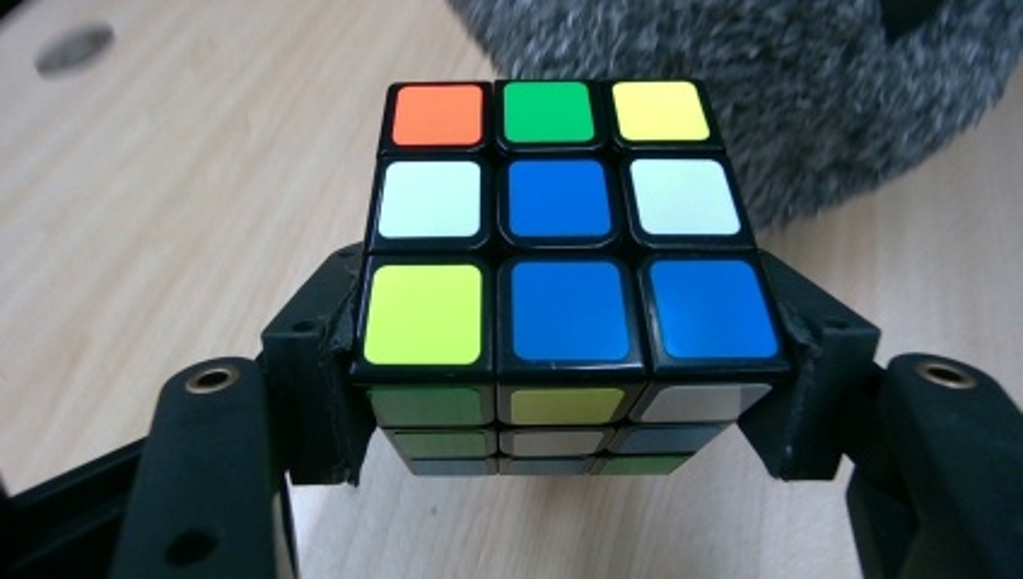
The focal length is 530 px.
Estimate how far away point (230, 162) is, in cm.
24.5
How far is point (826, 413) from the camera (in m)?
0.073
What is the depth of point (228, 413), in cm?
6.4
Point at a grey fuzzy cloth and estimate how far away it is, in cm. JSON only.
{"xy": [840, 102], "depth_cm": 12.1}
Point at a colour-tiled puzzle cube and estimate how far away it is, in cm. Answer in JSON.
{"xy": [570, 348], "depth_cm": 7.0}
